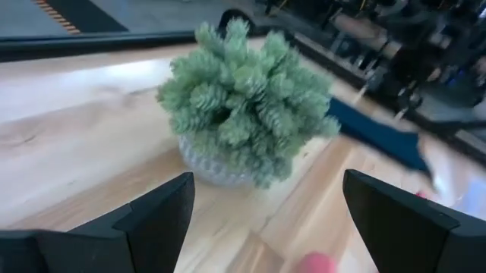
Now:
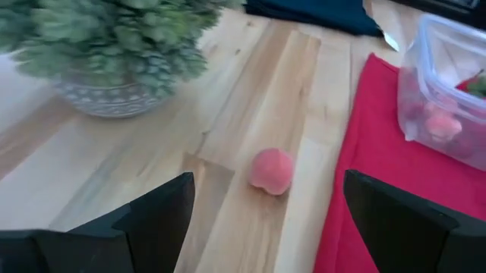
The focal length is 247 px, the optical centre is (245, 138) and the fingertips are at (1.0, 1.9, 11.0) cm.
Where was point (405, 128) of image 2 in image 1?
out of view
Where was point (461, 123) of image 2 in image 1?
out of view
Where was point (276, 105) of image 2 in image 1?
[328, 211]
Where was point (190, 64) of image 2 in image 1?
[286, 170]
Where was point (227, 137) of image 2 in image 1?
[285, 227]
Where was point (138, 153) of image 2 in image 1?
[216, 216]
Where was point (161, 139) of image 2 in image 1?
[235, 210]
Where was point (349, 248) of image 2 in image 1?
out of view
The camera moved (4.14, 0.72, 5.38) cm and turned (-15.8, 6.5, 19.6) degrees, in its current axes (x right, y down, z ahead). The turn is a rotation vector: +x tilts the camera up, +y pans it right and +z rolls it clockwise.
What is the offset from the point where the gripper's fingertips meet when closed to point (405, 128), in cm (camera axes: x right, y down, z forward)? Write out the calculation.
Same point in image 1: out of view, so can't triangulate
Estimated depth ≈ 24.7 cm
Right of the camera ≈ 16.3 cm
Down from the camera ≈ -1.0 cm
Offset = (right, down, depth) − fingertips = (16.3, -1.0, 24.7) − (1.0, 1.9, 11.0) = (15.3, -2.9, 13.7) cm
Between the fingers? no
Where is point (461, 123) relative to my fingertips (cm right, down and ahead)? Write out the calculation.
Same point in image 1: out of view, so can't triangulate
Estimated depth ≈ 20.6 cm
Right of the camera ≈ 18.3 cm
Down from the camera ≈ -1.2 cm
Offset = (right, down, depth) − fingertips = (18.3, -1.2, 20.6) − (1.0, 1.9, 11.0) = (17.3, -3.1, 9.6) cm
Between the fingers? no
